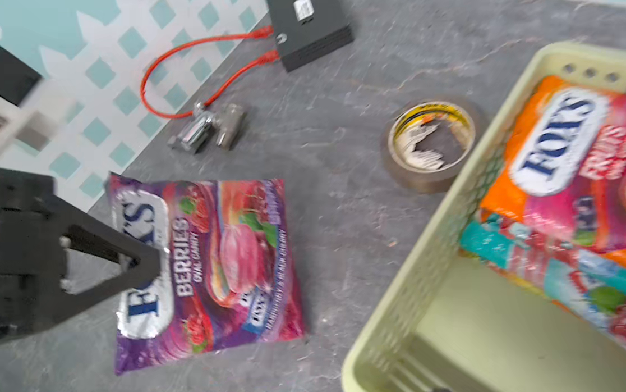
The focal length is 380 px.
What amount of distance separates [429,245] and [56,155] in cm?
51.5

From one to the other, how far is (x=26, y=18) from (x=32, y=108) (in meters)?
0.328

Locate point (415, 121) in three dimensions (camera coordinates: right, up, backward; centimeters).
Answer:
(10.8, 7.3, -39.9)

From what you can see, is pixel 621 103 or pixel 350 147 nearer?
pixel 621 103

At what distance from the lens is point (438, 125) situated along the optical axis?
0.392 metres

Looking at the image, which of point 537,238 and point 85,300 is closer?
point 85,300

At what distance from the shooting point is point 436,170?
0.355 m

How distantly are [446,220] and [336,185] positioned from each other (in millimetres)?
159

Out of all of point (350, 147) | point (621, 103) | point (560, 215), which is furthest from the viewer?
point (350, 147)

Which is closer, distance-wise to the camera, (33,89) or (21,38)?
(33,89)

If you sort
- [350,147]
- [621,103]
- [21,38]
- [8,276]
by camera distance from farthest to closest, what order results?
[21,38] → [350,147] → [621,103] → [8,276]

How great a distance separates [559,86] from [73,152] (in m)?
0.585

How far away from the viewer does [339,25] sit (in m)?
0.502

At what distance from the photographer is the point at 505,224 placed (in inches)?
10.26

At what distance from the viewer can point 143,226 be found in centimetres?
26.5

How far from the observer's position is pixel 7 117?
21.0 centimetres

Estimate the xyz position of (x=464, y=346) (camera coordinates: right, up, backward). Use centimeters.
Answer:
(11.8, -10.9, -28.6)

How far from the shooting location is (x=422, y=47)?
0.468 meters

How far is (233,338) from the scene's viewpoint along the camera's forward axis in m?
0.278

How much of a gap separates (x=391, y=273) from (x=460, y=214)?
0.083 metres

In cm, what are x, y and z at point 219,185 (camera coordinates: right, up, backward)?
(-7.3, 0.7, -29.7)

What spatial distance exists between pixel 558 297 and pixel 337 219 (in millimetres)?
200

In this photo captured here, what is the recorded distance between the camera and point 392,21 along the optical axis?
512 mm
